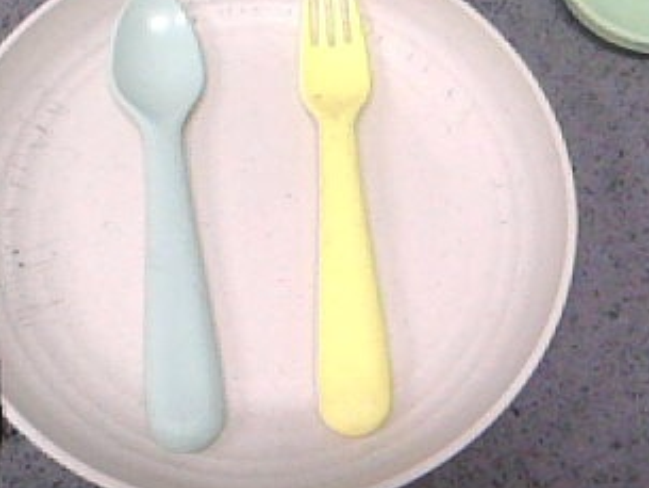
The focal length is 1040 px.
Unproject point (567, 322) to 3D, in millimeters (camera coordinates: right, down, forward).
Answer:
(79, 25, 345)

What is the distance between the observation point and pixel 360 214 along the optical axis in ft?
1.130

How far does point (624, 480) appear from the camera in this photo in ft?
1.061

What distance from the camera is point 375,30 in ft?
1.241

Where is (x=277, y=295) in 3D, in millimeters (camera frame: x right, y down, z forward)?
(-15, 16, 343)

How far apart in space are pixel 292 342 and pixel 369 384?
32 millimetres

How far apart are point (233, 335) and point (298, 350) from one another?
0.021 m

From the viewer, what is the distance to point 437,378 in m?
0.326

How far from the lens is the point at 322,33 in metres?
0.374

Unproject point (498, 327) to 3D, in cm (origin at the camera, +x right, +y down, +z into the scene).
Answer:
(5.4, 2.5, 33.0)

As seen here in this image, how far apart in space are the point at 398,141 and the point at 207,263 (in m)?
0.080

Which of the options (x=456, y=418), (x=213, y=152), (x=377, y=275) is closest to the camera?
(x=456, y=418)

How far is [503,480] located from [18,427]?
0.141 metres

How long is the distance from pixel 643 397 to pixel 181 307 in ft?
0.479

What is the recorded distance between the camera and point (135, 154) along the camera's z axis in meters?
0.359

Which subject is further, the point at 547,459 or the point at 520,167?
the point at 520,167

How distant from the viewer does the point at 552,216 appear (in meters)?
0.336

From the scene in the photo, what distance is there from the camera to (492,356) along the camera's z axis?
0.323m

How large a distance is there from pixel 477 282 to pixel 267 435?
83mm

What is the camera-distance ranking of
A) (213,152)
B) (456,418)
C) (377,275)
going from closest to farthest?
(456,418) < (377,275) < (213,152)

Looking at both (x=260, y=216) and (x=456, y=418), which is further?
(x=260, y=216)

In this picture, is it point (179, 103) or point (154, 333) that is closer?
point (154, 333)

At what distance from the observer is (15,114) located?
34.7 centimetres
